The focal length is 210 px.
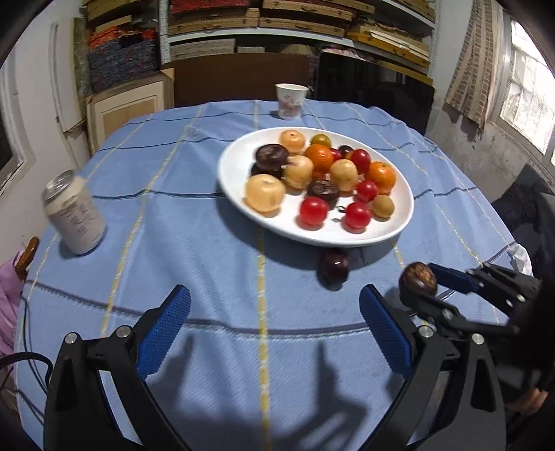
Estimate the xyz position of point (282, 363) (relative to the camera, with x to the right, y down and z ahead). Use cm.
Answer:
(0.6, 10.3, 14.0)

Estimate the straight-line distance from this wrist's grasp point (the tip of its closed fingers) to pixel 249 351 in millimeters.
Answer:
65

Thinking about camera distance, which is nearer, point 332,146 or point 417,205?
point 417,205

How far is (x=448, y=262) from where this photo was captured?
0.686ft

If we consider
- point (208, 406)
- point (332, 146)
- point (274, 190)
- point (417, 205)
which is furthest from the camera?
point (332, 146)

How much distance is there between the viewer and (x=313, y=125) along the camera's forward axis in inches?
17.84

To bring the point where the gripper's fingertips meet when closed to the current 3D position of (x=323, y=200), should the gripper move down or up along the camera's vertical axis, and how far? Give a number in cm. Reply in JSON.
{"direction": "up", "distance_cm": 6.6}

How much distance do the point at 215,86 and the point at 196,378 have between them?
1333mm

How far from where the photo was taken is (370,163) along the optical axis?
0.859 ft

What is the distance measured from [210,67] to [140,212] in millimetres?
1171

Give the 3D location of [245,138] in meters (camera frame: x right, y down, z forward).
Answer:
(-0.043, -0.135, 0.297)

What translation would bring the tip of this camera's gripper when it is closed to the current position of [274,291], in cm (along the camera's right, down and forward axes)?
(0.0, 2.0, 5.2)

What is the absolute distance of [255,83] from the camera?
1052 mm

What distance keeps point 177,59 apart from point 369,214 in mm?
1381

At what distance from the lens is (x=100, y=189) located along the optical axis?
258 mm

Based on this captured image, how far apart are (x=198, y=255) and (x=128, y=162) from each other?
270 millimetres

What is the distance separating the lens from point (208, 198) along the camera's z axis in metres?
0.259

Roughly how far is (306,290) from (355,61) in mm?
1375

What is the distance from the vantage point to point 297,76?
1.053 m

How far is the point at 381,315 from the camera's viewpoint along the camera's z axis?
0.084 metres

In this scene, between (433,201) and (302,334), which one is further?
(433,201)

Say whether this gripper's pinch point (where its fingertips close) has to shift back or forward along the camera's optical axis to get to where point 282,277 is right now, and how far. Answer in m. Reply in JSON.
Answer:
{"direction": "forward", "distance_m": 0.062}

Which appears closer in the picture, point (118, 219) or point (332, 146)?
point (118, 219)

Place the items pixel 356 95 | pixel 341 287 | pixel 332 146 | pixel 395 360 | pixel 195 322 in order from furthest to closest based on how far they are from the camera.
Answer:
pixel 356 95 → pixel 332 146 → pixel 341 287 → pixel 195 322 → pixel 395 360

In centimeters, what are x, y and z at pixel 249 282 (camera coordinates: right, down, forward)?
(-2.2, 4.8, 18.6)

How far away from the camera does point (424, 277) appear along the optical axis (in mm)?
142

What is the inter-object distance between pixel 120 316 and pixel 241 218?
0.168 metres
